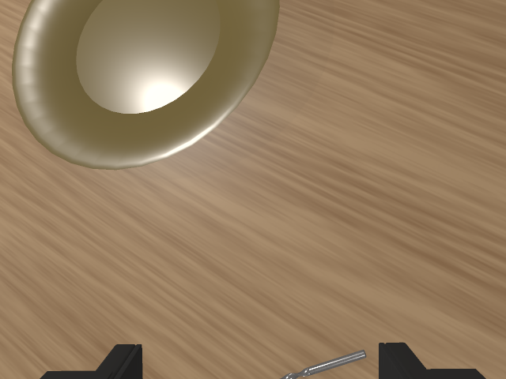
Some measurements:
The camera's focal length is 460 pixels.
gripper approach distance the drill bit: 48 mm.
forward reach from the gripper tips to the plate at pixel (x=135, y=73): 119 mm.
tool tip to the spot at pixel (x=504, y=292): 102 mm.
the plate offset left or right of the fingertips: Left by 66 mm.
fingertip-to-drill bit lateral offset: Right by 27 mm.
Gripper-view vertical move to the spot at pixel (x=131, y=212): Up.
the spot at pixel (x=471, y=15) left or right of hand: Right.
